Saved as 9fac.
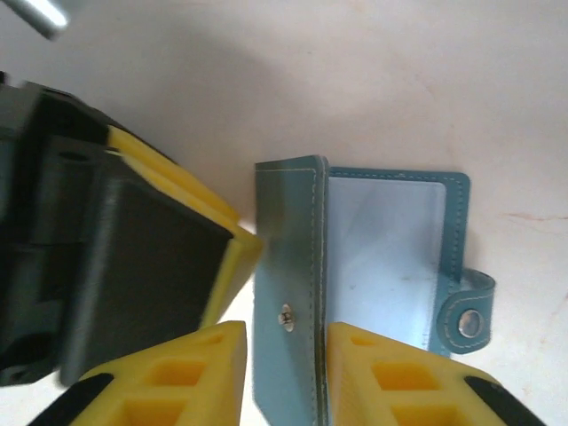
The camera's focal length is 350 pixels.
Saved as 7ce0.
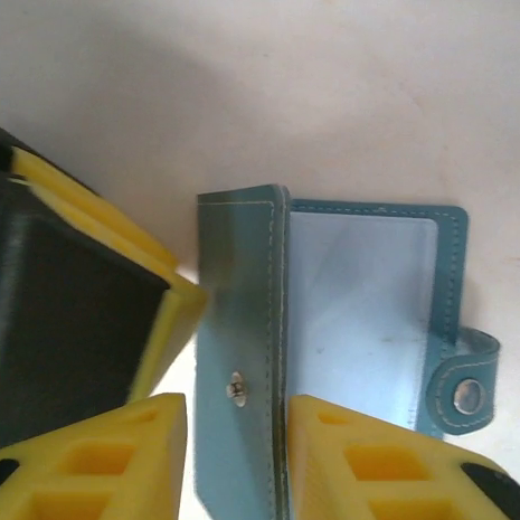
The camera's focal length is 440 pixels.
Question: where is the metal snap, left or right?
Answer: right

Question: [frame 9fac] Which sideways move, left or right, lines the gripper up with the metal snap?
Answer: right

